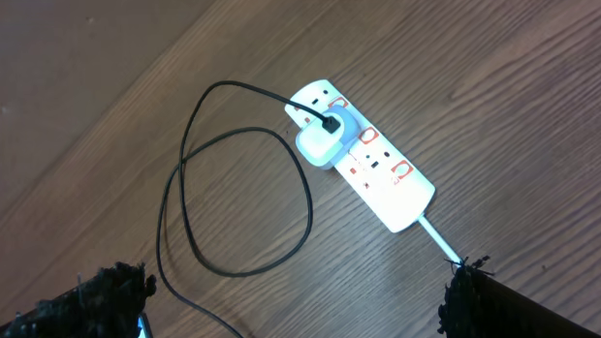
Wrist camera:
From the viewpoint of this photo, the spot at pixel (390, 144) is 35 centimeters away.
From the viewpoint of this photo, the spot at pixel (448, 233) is 33 centimeters away.
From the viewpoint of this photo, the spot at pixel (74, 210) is 53 centimeters away.
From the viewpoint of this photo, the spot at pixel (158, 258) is 45 centimeters away.
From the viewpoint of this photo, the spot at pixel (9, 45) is 41 centimeters away.
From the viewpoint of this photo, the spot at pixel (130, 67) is 52 centimeters away.
